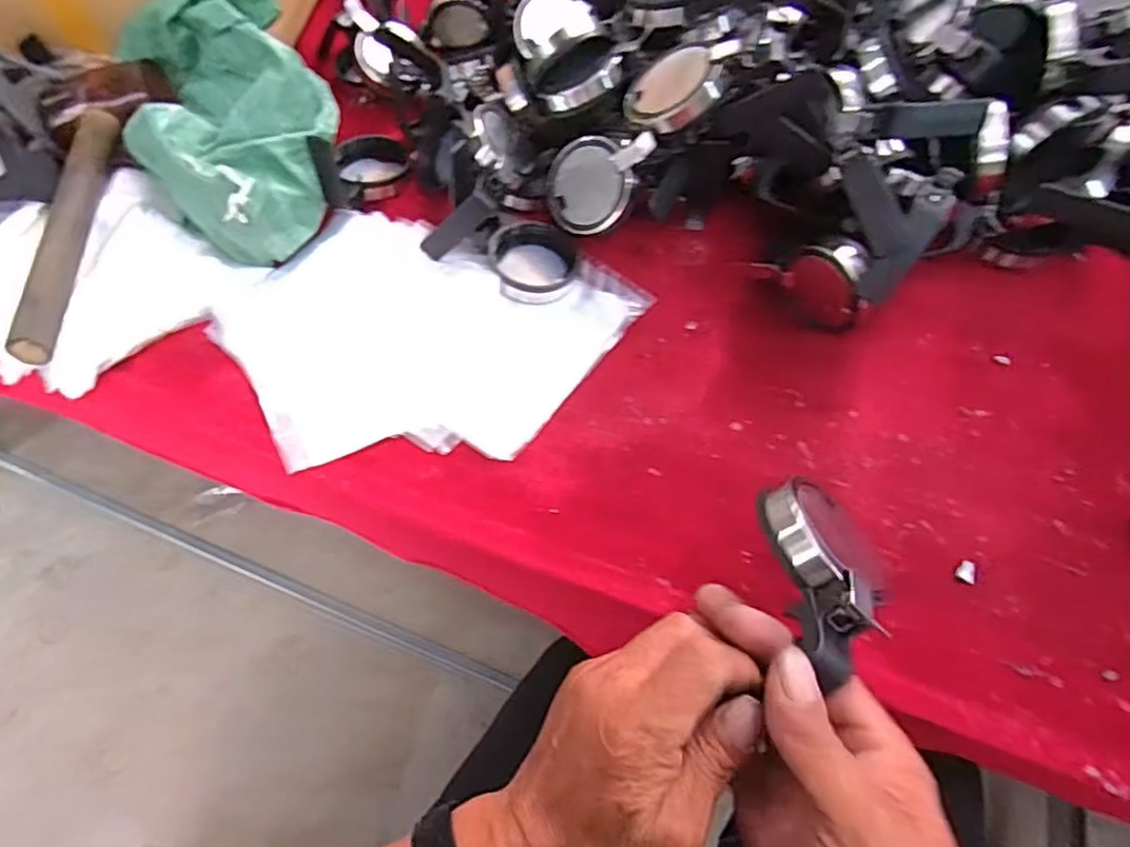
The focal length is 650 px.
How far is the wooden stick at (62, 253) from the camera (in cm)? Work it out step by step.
Opposite edges: (106, 111), (23, 363)
Real span ≈ 19.6 cm
Apparent span = √((106 − 23)² + (363 − 111)²) = 265 px
Distance = focal length × real span ÷ apparent span = 650 × 19.6 ÷ 265 = 48.1 cm
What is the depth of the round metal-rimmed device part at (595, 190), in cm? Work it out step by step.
Opposite edges: (555, 222), (652, 134)
Real span ≈ 9.9 cm
Apparent span = √((652 − 555)² + (222 − 134)²) = 131 px
Distance = focal length × real span ÷ apparent span = 650 × 9.9 ÷ 131 = 49.1 cm
